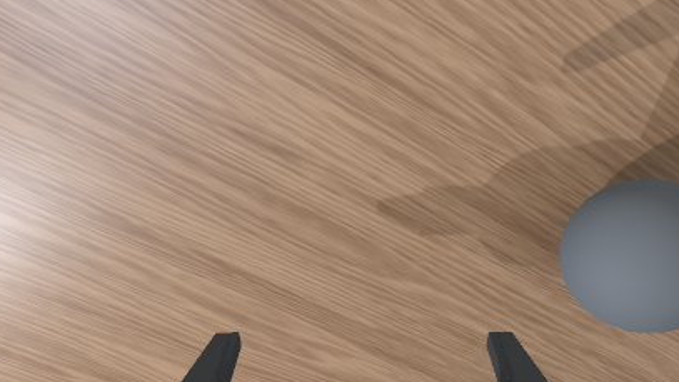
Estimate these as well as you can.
[request] I need the distance from the fingertips to the ball. Answer in millimetres.
[reply] 116 mm
[request] What is the lateral distance, with direction, from the gripper tips to the spot at pixel (x=379, y=5)? Answer in millimetres.
[reply] right 6 mm
[request] I want to know how far the spot at pixel (x=359, y=284) is from the camera. Answer in millimetres.
[reply] 260 mm
